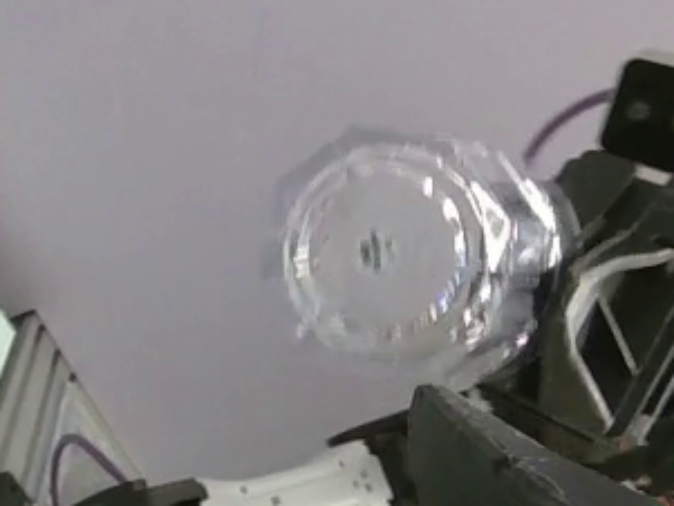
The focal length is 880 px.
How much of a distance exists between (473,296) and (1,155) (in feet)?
1.893

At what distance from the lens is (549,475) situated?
10.4cm

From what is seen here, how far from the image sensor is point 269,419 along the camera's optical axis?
873 mm

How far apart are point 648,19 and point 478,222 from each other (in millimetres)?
589

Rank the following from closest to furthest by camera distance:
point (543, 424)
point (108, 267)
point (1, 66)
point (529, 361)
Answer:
1. point (529, 361)
2. point (543, 424)
3. point (1, 66)
4. point (108, 267)

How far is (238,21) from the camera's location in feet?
2.298

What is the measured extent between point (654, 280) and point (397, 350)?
141mm

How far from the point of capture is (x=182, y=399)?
84.7cm

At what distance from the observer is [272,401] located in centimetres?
86.4

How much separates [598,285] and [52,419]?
0.543 m

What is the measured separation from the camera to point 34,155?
0.715 metres

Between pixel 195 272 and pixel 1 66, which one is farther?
pixel 195 272

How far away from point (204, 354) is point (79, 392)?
0.412 feet

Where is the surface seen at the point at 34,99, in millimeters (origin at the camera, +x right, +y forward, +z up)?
(-247, 696, 127)

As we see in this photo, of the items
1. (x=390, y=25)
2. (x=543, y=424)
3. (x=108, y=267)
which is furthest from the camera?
(x=108, y=267)

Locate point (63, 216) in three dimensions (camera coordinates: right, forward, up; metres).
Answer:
(-0.238, 0.742, 0.033)

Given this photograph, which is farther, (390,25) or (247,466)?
(247,466)

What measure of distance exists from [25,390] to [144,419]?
18.0 centimetres

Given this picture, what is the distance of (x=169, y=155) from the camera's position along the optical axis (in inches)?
29.01

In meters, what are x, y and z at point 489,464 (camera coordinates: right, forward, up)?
(0.018, 0.111, -0.026)

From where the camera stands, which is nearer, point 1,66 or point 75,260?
point 1,66

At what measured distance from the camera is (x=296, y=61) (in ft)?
2.370

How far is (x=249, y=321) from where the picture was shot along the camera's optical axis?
2.694 feet
